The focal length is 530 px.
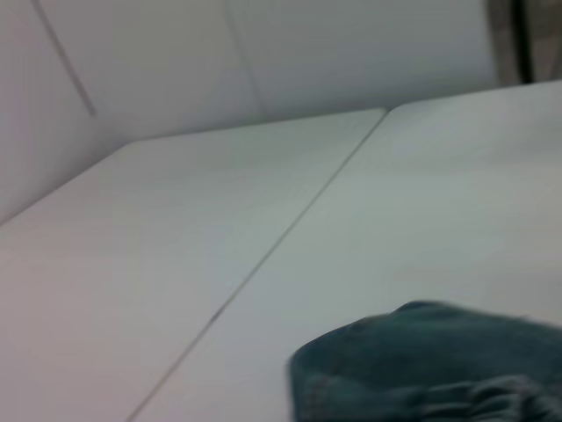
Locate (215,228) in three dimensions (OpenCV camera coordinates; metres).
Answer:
(-0.068, 0.016, 0.612)

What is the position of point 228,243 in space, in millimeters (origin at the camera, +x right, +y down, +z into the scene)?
(-49, 31, 567)

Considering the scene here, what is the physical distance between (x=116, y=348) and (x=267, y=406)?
182 millimetres

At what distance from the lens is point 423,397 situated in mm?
297

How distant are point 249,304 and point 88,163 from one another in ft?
2.247

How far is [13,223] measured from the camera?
2.972ft

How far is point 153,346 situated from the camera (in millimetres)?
451

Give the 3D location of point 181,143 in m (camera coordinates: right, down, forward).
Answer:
(-0.172, -0.130, 0.985)

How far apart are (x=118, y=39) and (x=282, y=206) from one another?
561mm

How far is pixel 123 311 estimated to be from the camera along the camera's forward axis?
52.1 cm

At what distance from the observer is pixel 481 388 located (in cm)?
28.8

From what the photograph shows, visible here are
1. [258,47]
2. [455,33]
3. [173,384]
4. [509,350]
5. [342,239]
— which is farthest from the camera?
[258,47]

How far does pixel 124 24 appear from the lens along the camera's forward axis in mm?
943

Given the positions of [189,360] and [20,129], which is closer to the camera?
[189,360]

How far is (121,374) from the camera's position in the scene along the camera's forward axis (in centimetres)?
43.4

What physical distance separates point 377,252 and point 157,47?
0.648 m

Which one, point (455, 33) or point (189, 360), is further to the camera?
point (455, 33)

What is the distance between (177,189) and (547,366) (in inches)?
22.76

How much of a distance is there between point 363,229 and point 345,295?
0.318 ft

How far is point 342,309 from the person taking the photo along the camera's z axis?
40.6cm

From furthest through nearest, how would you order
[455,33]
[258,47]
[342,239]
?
[258,47]
[455,33]
[342,239]

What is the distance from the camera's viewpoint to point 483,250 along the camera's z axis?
409 millimetres

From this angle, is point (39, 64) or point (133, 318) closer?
point (133, 318)
